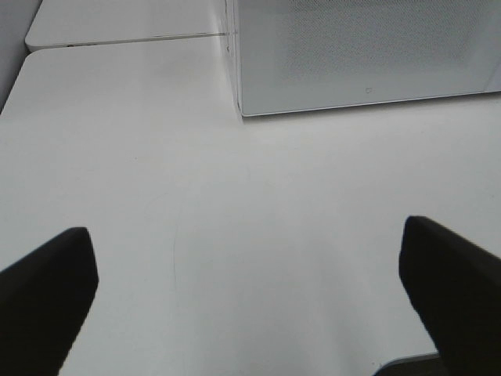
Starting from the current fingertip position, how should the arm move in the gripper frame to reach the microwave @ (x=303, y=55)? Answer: 71 mm right; 37 mm up; 385 mm forward
